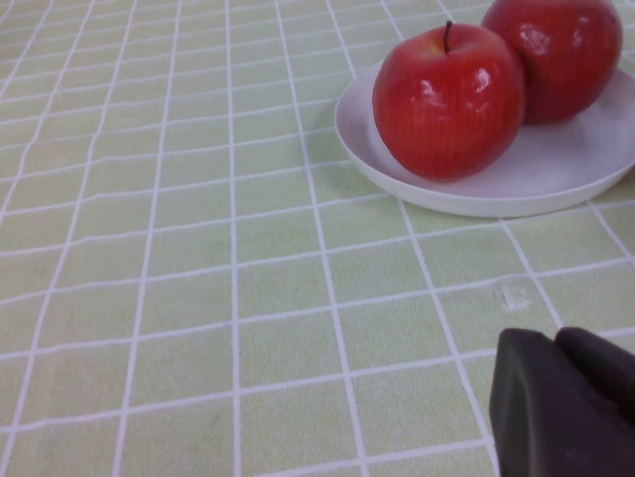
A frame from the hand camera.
Say how far the point at (453, 148) is from the point at (611, 123). I need it in centimetres.
Answer:
I get 12.9 cm.
What's the depth of the point at (90, 100) in this frame (centimetres)?
Answer:
Maybe 48.0 cm.
Work out how far the point at (611, 123) is from the camera's viewpoint. I need it in centimetres.
Answer:
Estimated at 37.2 cm.
